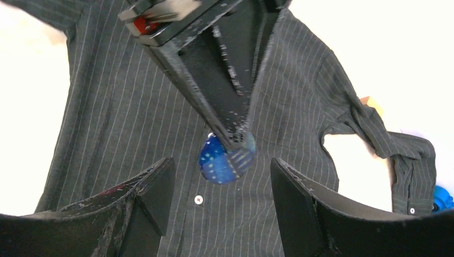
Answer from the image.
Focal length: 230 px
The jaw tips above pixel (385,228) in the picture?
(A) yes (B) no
A
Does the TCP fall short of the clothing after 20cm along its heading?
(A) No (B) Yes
A
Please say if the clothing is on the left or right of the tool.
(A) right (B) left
B
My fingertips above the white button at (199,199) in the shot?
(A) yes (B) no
A
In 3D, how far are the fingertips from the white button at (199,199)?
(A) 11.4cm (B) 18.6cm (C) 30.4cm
B
